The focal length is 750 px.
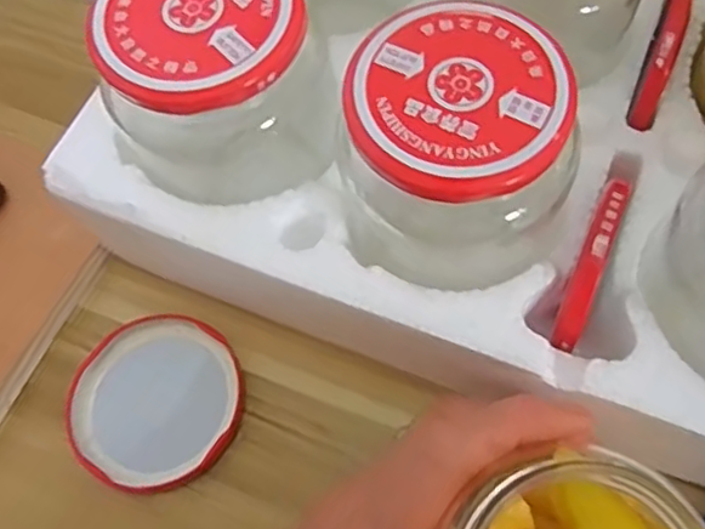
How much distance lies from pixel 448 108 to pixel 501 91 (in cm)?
1.7

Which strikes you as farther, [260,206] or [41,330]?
[41,330]

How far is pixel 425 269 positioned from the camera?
0.265 m

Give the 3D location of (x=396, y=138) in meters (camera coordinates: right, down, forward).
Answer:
(0.013, -0.037, 0.219)

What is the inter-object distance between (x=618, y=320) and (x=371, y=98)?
0.376 feet

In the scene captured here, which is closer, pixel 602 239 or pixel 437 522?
pixel 437 522

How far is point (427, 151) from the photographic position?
0.711 ft

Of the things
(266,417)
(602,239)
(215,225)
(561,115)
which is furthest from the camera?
(266,417)

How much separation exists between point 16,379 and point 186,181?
126 mm

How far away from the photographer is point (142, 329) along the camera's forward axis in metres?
0.342

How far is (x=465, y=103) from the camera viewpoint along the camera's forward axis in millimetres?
222

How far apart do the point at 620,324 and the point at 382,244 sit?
0.286 ft

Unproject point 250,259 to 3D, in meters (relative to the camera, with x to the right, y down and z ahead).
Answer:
(-0.037, -0.002, 0.279)

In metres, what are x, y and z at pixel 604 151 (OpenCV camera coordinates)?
(0.100, -0.045, 0.286)

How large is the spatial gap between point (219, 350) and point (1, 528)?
0.108 m

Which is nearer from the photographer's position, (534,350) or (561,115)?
(561,115)

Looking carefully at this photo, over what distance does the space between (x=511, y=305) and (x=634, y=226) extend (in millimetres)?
60

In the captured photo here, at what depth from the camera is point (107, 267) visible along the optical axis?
35.8 centimetres

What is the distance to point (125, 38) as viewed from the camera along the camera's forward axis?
9.64 inches

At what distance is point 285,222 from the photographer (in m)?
0.281

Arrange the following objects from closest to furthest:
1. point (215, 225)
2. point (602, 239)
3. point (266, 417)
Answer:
point (602, 239) < point (215, 225) < point (266, 417)

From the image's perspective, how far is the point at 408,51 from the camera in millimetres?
230

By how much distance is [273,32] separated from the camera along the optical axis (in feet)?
0.784
